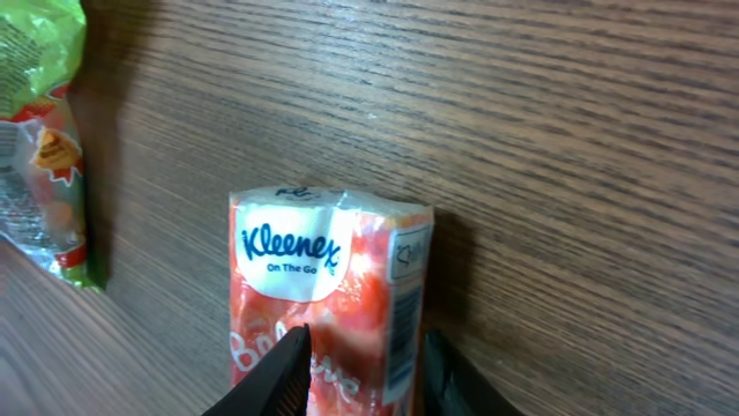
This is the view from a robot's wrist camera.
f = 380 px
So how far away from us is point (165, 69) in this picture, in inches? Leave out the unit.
6.0
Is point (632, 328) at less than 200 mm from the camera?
yes
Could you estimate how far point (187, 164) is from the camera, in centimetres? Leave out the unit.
15.2
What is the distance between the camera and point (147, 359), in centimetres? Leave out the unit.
18.8
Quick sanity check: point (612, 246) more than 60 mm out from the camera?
yes
